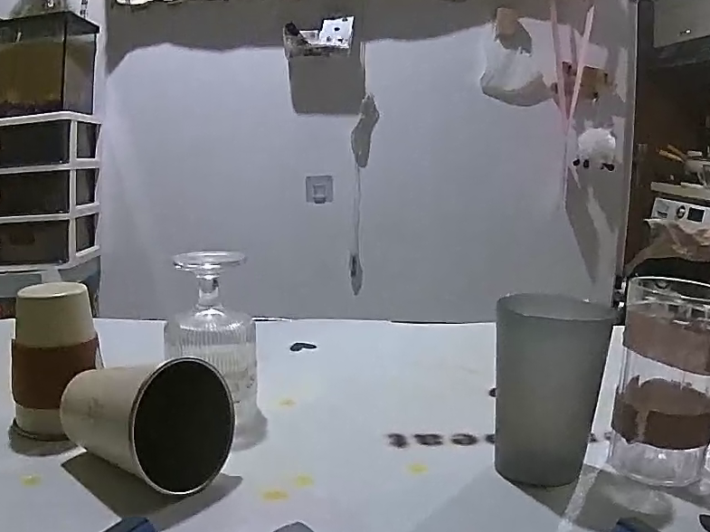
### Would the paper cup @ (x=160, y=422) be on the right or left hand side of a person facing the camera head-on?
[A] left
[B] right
[B]

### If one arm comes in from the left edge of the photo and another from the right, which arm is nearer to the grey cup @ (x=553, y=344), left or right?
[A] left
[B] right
[B]

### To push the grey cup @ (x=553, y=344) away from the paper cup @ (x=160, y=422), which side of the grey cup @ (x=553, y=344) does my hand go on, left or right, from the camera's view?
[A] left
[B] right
[A]

